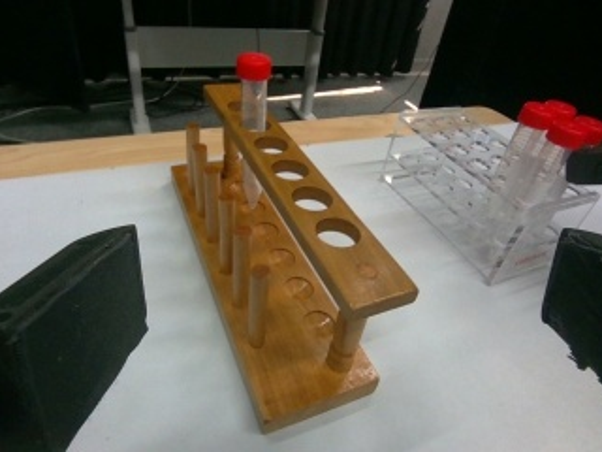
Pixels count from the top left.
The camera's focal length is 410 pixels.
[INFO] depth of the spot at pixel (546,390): 25 centimeters
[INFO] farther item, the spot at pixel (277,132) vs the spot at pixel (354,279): the spot at pixel (277,132)
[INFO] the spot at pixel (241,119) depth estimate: 29 centimeters
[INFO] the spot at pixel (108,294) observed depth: 7 centimeters
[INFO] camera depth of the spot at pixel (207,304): 27 centimeters
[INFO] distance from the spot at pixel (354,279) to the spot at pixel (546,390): 16 centimeters
